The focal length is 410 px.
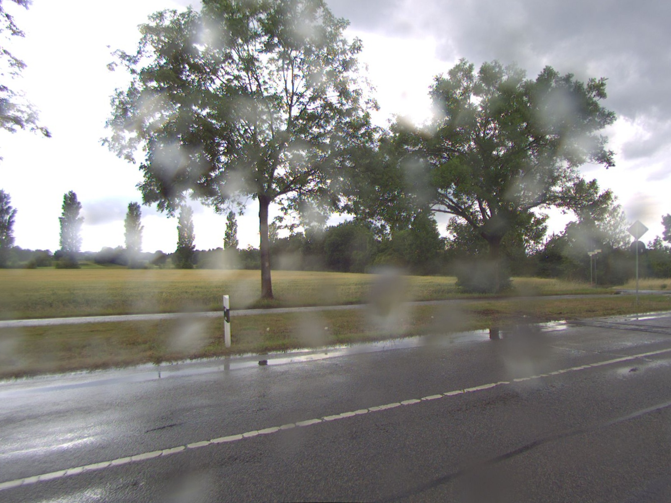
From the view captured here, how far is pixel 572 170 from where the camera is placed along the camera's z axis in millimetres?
24287

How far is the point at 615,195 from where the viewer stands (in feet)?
74.9

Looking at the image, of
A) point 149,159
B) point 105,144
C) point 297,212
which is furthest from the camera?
point 297,212

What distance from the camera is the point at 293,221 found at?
787 inches

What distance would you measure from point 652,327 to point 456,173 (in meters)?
11.1

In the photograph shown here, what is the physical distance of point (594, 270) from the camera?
185 feet

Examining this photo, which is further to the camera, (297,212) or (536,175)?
(536,175)

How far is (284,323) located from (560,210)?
80.3 ft

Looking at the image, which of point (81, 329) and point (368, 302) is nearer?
point (81, 329)

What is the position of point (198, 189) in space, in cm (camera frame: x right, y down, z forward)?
(-398, -175, 1196)

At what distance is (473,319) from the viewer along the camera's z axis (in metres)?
10.9

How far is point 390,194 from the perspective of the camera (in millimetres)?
21875

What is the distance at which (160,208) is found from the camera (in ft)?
56.6

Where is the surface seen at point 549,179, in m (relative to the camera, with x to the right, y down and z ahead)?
(12.98, -4.24, 25.42)

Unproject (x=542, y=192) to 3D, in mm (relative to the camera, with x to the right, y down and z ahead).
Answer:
(12278, -3368, 24786)

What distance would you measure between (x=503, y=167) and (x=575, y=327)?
13.0 metres

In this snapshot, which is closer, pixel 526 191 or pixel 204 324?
pixel 204 324

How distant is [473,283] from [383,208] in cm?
700

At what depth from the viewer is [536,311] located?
1390 cm

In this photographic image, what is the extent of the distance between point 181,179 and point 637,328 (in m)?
12.1

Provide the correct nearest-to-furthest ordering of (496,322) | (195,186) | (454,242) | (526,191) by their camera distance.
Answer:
(496,322)
(195,186)
(526,191)
(454,242)

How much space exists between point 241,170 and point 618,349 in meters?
9.77

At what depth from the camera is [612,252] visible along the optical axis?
58.9m
